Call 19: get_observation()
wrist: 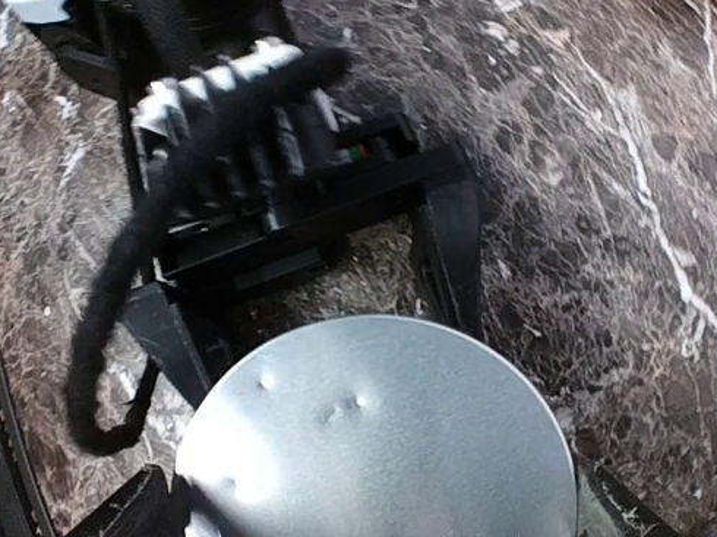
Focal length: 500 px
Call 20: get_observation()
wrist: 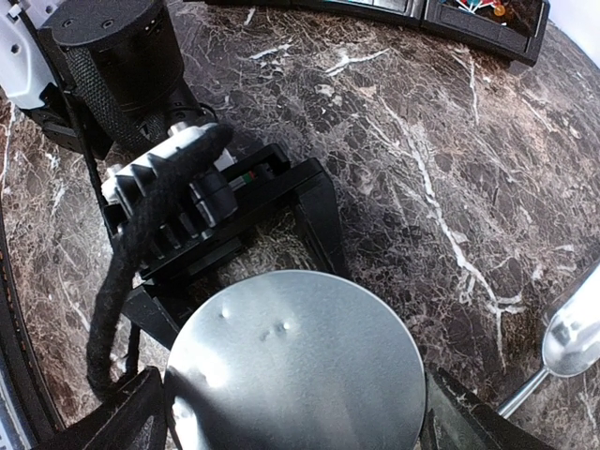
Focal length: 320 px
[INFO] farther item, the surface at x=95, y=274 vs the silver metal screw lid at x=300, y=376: The surface at x=95, y=274
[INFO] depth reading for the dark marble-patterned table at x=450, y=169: 8.7 inches
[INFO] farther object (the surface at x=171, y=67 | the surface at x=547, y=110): The surface at x=547, y=110
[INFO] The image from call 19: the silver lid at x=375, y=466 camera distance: 3.7 inches
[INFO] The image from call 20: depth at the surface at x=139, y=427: 2.9 inches
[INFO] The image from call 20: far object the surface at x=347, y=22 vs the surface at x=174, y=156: The surface at x=347, y=22
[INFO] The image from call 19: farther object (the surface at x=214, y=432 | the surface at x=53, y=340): The surface at x=53, y=340
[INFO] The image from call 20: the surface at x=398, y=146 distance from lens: 9.0 inches
